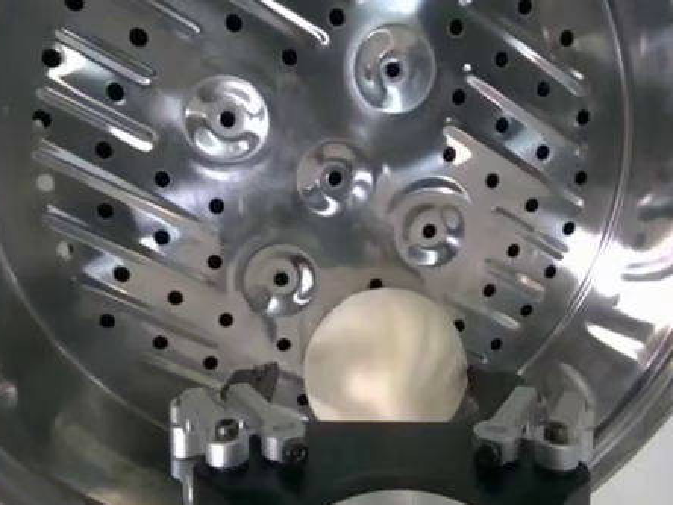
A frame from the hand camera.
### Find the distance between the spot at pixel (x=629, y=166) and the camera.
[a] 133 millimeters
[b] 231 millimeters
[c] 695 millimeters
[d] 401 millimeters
[b] 231 millimeters

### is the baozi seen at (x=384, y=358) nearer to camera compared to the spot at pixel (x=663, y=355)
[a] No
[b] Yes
[a] No

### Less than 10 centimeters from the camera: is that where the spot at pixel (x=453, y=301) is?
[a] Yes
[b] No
[b] No

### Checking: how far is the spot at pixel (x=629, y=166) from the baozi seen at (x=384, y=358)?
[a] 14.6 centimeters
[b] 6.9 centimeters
[a] 14.6 centimeters

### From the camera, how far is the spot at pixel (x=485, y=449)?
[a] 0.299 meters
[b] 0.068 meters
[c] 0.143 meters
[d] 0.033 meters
[c] 0.143 meters

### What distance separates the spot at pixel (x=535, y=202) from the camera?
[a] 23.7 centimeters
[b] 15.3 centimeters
[a] 23.7 centimeters

